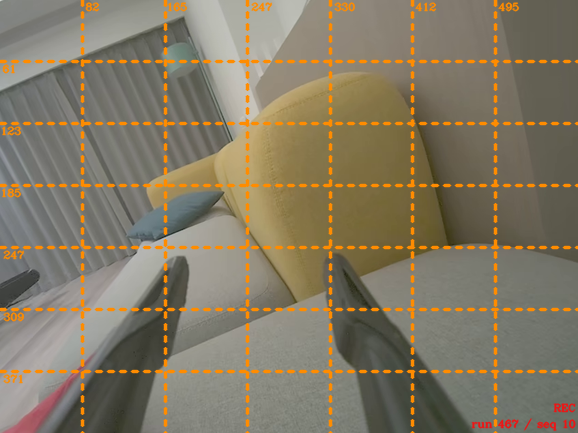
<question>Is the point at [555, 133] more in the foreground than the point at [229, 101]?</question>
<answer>yes</answer>
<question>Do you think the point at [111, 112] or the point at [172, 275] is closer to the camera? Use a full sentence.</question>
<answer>Comparing the point at [111, 112] and the point at [172, 275], the smaller distance from the camera belongs to the point at [172, 275].</answer>
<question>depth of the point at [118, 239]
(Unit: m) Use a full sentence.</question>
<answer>The camera's distance to the point at [118, 239] comes out to 3.56 m.</answer>
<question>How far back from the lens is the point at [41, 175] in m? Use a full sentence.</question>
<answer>The distance from the camera to the point at [41, 175] is 3.30 m.</answer>
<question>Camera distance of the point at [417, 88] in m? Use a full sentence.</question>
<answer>The depth of the point at [417, 88] is 0.63 m.</answer>
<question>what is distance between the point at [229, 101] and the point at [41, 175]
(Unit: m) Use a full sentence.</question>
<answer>Between the point at [229, 101] and the point at [41, 175], the distance is 2.23 m.</answer>
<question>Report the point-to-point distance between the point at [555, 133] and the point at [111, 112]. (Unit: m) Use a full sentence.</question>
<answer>As the crow flies, the point at [555, 133] to the point at [111, 112] is 3.81 m.</answer>
